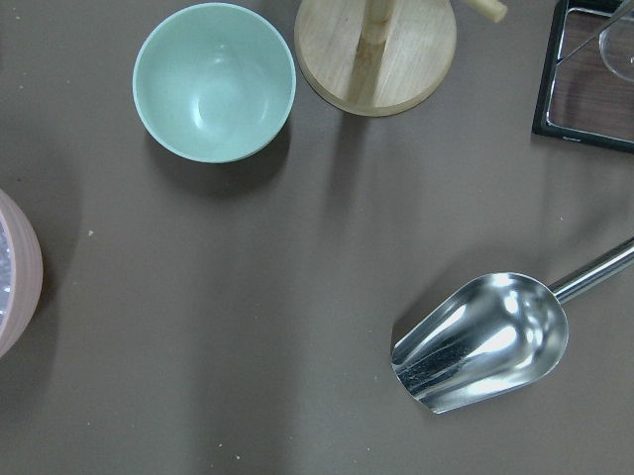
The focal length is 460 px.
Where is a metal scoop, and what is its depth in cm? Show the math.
Position in the image: (496, 336)
Opposite edges: (503, 273), (538, 378)
Apparent span = √((538 − 503)² + (378 − 273)²) = 111 px
True span ≈ 9.0 cm
Distance from the camera = focal length × true span ÷ apparent span = 460 × 9.0 ÷ 111 = 37.3 cm
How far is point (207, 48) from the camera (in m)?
0.409
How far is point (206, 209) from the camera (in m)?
0.425
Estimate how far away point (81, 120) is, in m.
0.432
